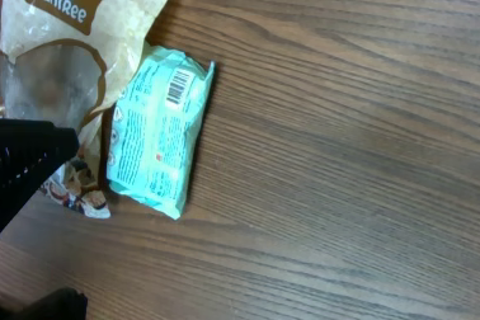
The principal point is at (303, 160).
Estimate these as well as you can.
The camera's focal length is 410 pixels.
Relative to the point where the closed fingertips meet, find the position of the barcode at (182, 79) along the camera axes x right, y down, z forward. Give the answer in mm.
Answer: (-89, -95, 208)
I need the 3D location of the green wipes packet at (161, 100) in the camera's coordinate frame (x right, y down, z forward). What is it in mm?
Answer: (-106, -45, 309)
